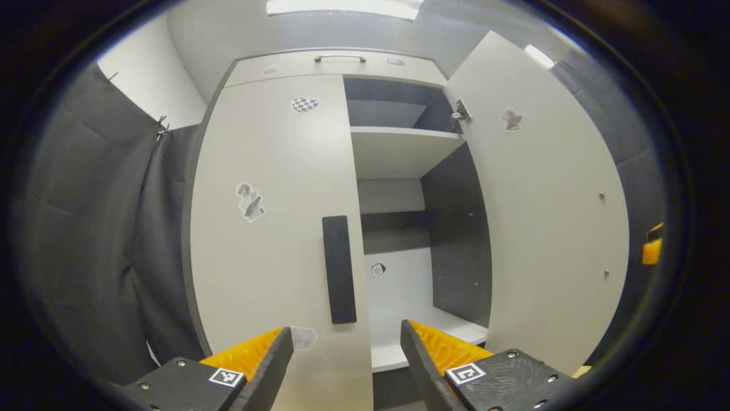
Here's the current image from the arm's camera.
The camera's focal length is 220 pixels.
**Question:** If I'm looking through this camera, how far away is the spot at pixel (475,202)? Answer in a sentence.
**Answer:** The spot at pixel (475,202) sits 402 millimetres from the camera.

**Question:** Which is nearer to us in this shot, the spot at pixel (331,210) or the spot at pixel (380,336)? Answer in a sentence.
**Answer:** Between the spot at pixel (331,210) and the spot at pixel (380,336), the one that comes first in depth is the spot at pixel (331,210).

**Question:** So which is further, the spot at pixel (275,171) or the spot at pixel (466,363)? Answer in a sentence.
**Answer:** Between the spot at pixel (275,171) and the spot at pixel (466,363), the object deeper in the scene is the spot at pixel (275,171).

